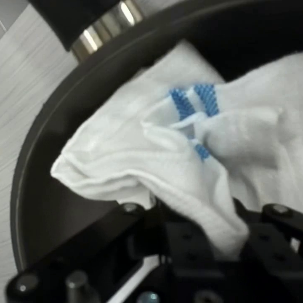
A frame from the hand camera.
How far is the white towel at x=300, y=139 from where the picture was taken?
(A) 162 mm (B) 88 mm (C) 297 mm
A
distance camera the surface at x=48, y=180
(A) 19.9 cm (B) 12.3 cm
A
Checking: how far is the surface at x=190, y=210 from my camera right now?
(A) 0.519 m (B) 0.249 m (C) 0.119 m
C
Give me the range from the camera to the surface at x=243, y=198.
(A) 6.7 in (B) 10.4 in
A
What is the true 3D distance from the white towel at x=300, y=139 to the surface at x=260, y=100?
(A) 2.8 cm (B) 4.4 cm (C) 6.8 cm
A
